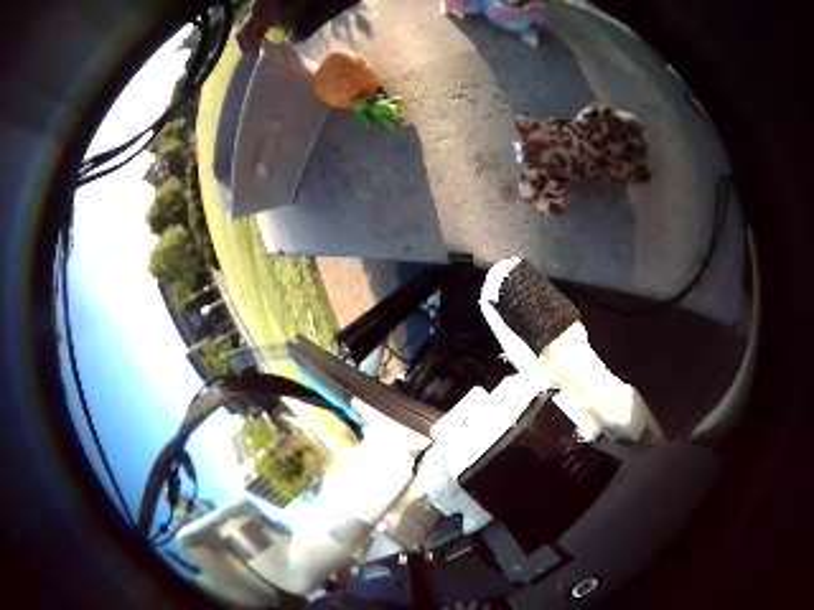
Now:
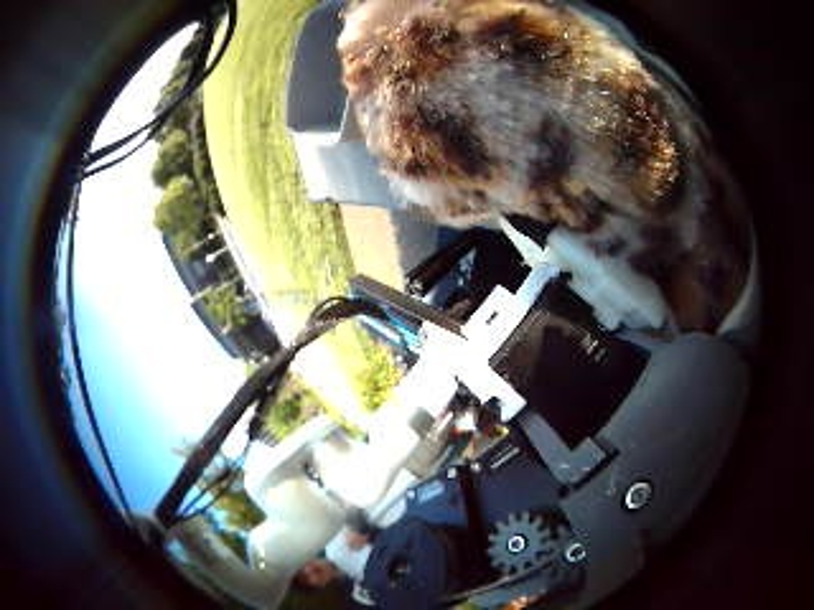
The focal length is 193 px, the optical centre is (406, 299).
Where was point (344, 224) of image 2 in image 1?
[322, 277]
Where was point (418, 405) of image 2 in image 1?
[350, 504]
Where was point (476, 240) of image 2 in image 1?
[439, 278]
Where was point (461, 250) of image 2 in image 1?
[422, 291]
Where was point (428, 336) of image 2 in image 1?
[366, 415]
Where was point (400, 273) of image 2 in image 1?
hidden
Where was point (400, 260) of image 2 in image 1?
hidden
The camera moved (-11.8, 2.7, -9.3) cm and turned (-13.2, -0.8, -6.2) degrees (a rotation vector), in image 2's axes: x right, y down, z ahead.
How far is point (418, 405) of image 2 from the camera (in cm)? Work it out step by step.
Same point in image 1: (350, 504)
Lens distortion: too large to triangulate
Depth ≈ 31.7 cm
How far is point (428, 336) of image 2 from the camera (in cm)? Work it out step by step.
Same point in image 1: (366, 415)
Lens distortion: too large to triangulate
Depth ≈ 39.1 cm
